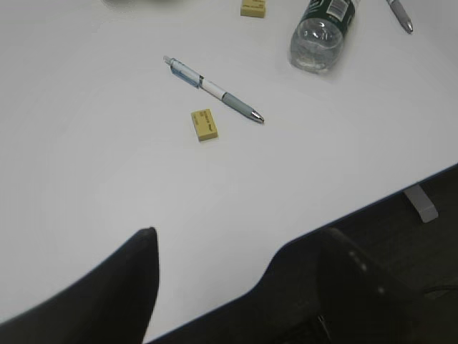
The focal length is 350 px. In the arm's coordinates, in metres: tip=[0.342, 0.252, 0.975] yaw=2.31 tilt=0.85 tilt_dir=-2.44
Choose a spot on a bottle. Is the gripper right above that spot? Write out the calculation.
Bottle: pixel (317, 41)
Where the gripper would land: (221, 309)
Offset right in the picture ≈ 0.101 m
Offset up in the picture ≈ 0.274 m
Picture right, in the arm's axes = (cos(yaw), sin(yaw)) = (cos(2.31), sin(2.31)) = (-0.674, 0.739)
Picture up, in the arm's axes = (-sin(yaw), cos(yaw)) = (-0.739, -0.674)
Move = offset right × picture right + offset up × picture up = 0.101 × (-0.674, 0.739) + 0.274 × (-0.739, -0.674) = (-0.271, -0.110) m
Goal = tip + move = (0.342, 0.252) + (-0.271, -0.110) = (0.071, 0.142) m
Distance to move = √((-0.271)² + (-0.110)²) = 0.292 m
Lined up (within 0.02 m)? 0.292 ≥ 0.02, so no
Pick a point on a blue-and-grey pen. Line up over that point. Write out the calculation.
Blue-and-grey pen: pixel (180, 69)
Where the gripper would land: (221, 309)
Offset right in the picture ≈ -0.054 m
Offset up in the picture ≈ 0.260 m
Picture right, in the arm's axes = (cos(yaw), sin(yaw)) = (cos(2.31), sin(2.31)) = (-0.674, 0.739)
Picture up, in the arm's axes = (-sin(yaw), cos(yaw)) = (-0.739, -0.674)
Move = offset right × picture right + offset up × picture up = -0.054 × (-0.674, 0.739) + 0.260 × (-0.739, -0.674) = (-0.156, -0.215) m
Goal = tip + move = (0.342, 0.252) + (-0.156, -0.215) = (0.186, 0.037) m
Distance to move = √((-0.156)² + (-0.215)²) = 0.266 m
Lined up before the move (within 0.02 m)? 0.266 ≥ 0.02, so no
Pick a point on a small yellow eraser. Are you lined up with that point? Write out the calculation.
Small yellow eraser: pixel (202, 120)
Where the gripper would land: (221, 309)
Offset right in the picture ≈ -0.024 m
Offset up in the picture ≈ 0.187 m
Picture right, in the arm's axes = (cos(yaw), sin(yaw)) = (cos(2.31), sin(2.31)) = (-0.674, 0.739)
Picture up, in the arm's axes = (-sin(yaw), cos(yaw)) = (-0.739, -0.674)
Move = offset right × picture right + offset up × picture up = -0.024 × (-0.674, 0.739) + 0.187 × (-0.739, -0.674) = (-0.122, -0.144) m
Goal = tip + move = (0.342, 0.252) + (-0.122, -0.144) = (0.220, 0.108) m
Distance to move = √((-0.122)² + (-0.144)²) = 0.189 m
Lined up (within 0.02 m)? 0.189 ≥ 0.02, so no
